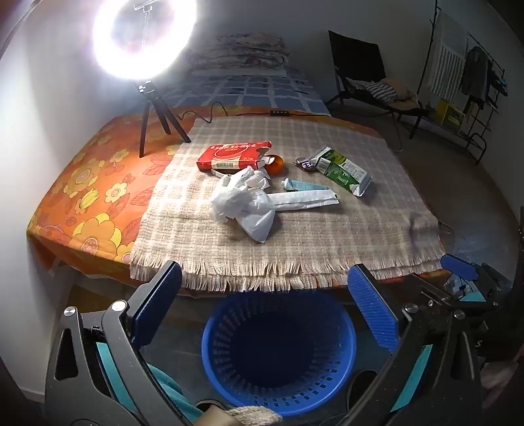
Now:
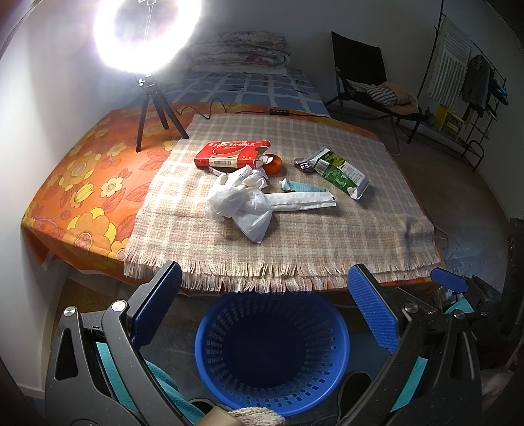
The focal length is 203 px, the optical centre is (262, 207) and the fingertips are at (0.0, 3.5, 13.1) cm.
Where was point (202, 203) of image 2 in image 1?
[206, 204]
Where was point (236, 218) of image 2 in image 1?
[239, 218]
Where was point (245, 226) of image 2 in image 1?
[248, 226]
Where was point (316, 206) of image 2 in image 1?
[318, 204]
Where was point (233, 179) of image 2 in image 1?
[236, 180]
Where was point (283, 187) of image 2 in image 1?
[285, 187]
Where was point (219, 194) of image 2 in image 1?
[221, 195]
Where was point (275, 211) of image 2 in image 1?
[278, 210]
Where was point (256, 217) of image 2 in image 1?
[259, 217]
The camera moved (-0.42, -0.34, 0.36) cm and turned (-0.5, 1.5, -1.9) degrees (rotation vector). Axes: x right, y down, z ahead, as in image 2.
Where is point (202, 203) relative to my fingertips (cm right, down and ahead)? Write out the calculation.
In image 1: (206, 204)
Lens distortion: small
Corrected for the turn = (206, 204) rotated by (0.5, -1.5, 1.9) degrees = (200, 200)
Shift in y = 200 - 203 = -3 px, too small to triangulate
Depth ≈ 35.6 cm
Right of the camera ≈ -10.8 cm
Down from the camera ≈ -0.8 cm
From the fingertips = (right, down, depth) - fingertips = (-10.8, -0.8, 35.6) - (0.0, 3.5, 13.1) = (-10.8, -4.3, 22.5) cm
Would the fingertips close on that exact spot? no
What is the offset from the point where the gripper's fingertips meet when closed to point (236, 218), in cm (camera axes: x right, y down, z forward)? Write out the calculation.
In image 1: (239, 218)
Lens distortion: small
Corrected for the turn = (239, 218) rotated by (0.5, -1.5, 1.9) degrees = (233, 215)
Shift in x = 233 - 236 = -3 px, too small to triangulate
Depth ≈ 31.8 cm
Right of the camera = (x - centre x) × depth / focal length = (236 - 262) × 31.8 / 203 = -4.1 cm
Down from the camera = (y - centre y) × depth / focal length = (218 - 207) × 31.8 / 203 = 1.7 cm
From the fingertips = (right, down, depth) - fingertips = (-4.1, 1.7, 31.8) - (0.0, 3.5, 13.1) = (-4.1, -1.8, 18.7) cm
Would the fingertips close on that exact spot? no
